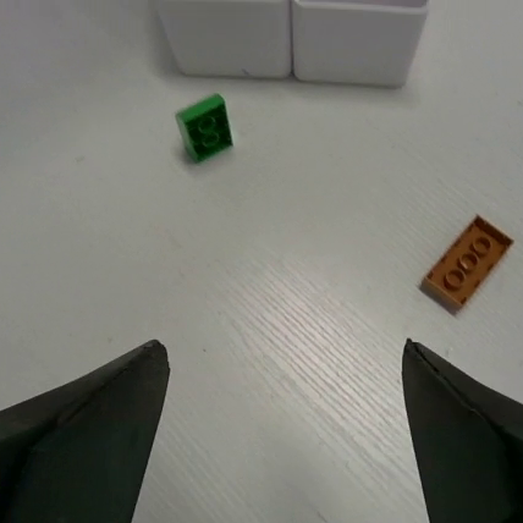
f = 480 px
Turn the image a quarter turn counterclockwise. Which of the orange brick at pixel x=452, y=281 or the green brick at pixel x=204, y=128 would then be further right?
The orange brick

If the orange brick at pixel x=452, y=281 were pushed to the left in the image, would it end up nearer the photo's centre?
Yes

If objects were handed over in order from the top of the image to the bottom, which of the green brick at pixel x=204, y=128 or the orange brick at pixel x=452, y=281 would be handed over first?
The green brick

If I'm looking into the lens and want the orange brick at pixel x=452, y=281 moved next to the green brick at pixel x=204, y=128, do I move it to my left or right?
Right

